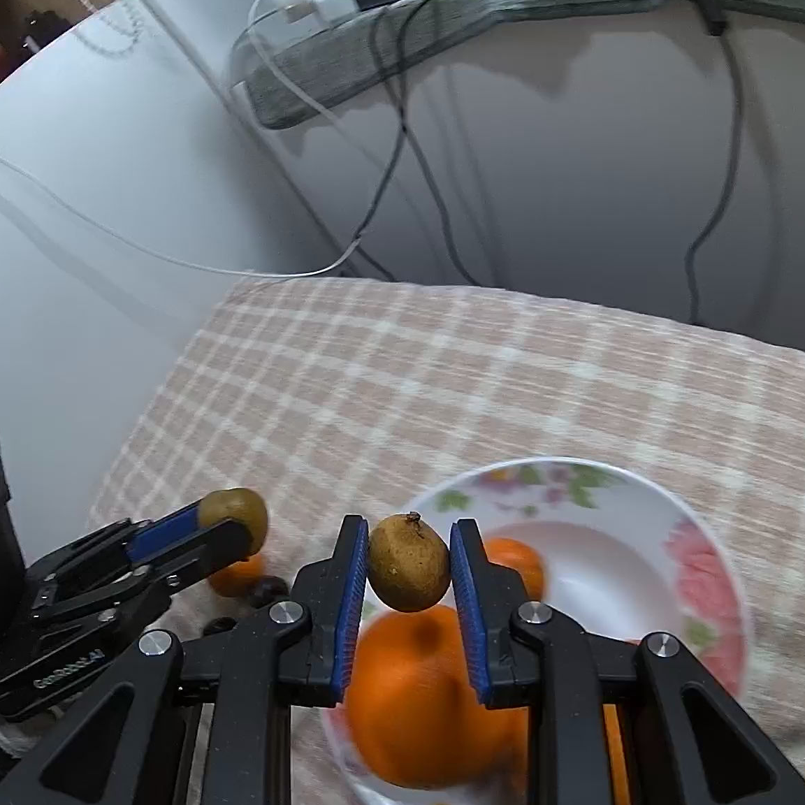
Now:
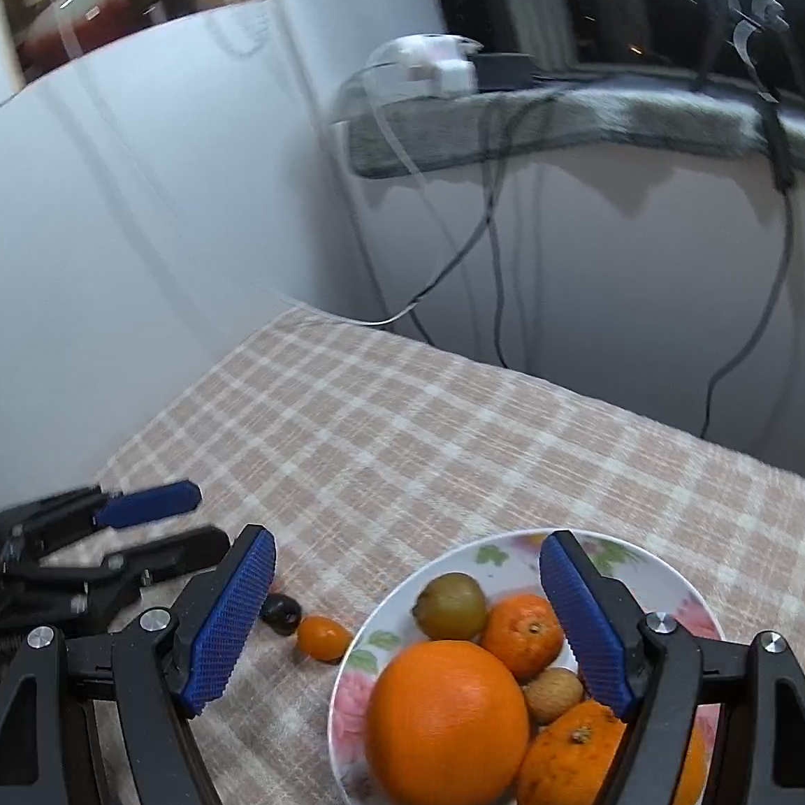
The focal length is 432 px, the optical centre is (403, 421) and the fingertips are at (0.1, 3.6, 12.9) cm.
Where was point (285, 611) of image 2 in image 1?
[271, 591]
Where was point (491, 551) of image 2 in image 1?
[454, 497]
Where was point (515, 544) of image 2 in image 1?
[480, 484]
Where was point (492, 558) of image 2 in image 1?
[455, 504]
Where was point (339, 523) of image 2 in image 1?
[312, 489]
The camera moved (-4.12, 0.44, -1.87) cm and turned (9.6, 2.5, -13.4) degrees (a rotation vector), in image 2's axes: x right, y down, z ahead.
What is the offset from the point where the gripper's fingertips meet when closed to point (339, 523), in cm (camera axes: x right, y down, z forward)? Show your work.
Same point in image 1: (312, 489)
Lens distortion: small
Corrected for the turn = (312, 489) rotated by (-9.6, -2.5, 13.4) degrees = (266, 540)
Parallax in x = 266 - 339 = -73 px
Pixels from centre = 266 - 403 = -137 px
Depth = (focal length · move right - pixels from centre · move ahead) / parallax = (432 · (-4.12) - (-137) · (-1.87)) / (-73) = (-1779.84 - 256.19) / (-73) = -2036.03 / (-73) = 27.9 cm
Right of the camera ≈ -4.3 cm
Down from the camera ≈ 6.7 cm
From the fingertips = (right, down, depth) - fingertips = (-4.3, 6.7, 27.9) - (0.1, 3.6, 12.9) = (-4.4, 3.1, 15.0) cm
If I closed now, would that point be between the fingertips? no
